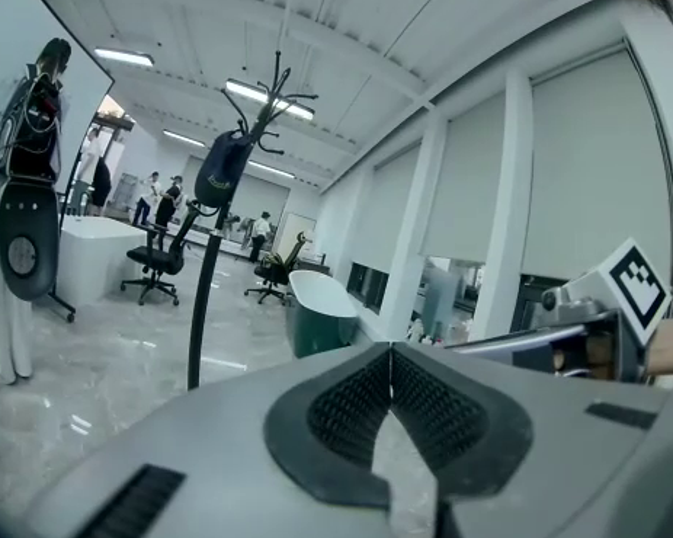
I wonder if the spot at x=416, y=288 is further away from the camera than the spot at x=378, y=285. no
The spot at x=278, y=294 — depth? 3.75 metres
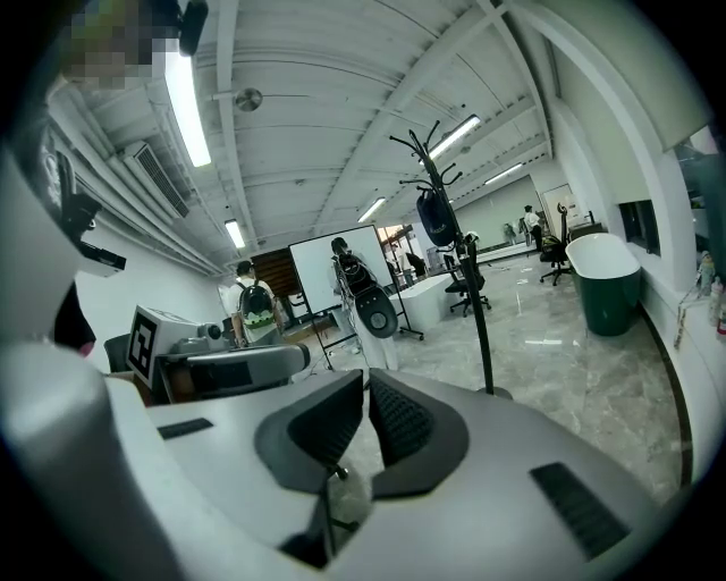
I wonder if the spot at x=405, y=335 is further away from the camera than the spot at x=319, y=227. no
The spot at x=336, y=167 — depth? 2.59 metres
